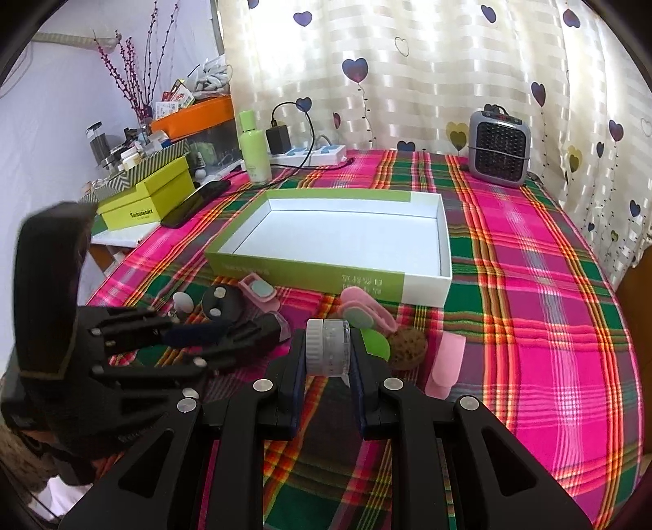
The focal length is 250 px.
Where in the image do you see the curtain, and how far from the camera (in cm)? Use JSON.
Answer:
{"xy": [408, 73], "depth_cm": 41.3}

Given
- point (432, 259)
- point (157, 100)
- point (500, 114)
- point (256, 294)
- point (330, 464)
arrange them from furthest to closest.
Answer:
1. point (157, 100)
2. point (500, 114)
3. point (432, 259)
4. point (256, 294)
5. point (330, 464)

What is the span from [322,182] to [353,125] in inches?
10.29

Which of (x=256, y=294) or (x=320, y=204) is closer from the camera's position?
(x=256, y=294)

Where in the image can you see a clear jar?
(329, 353)

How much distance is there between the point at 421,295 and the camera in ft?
0.630

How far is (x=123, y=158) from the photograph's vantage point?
374mm

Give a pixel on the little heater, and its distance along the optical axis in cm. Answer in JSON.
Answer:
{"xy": [499, 149], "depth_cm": 31.3}

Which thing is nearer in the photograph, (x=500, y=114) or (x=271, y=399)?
(x=271, y=399)

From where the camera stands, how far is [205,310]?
0.204 metres

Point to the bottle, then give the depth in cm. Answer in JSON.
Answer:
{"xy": [255, 151], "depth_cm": 42.3}

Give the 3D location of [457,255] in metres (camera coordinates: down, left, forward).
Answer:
(-0.019, -0.141, 0.239)

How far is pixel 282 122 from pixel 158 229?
0.449 meters

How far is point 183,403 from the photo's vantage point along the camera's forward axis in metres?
0.064

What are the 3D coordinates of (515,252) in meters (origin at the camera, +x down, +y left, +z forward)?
(-0.024, -0.222, 0.229)

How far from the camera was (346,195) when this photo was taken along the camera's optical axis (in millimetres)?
312

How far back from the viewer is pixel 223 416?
0.066m

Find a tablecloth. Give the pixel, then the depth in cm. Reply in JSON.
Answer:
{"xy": [530, 285], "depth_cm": 18.8}

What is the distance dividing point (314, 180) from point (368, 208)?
160 millimetres

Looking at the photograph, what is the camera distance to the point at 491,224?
0.272m

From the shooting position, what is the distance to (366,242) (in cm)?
27.5

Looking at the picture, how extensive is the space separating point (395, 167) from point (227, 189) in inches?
13.66
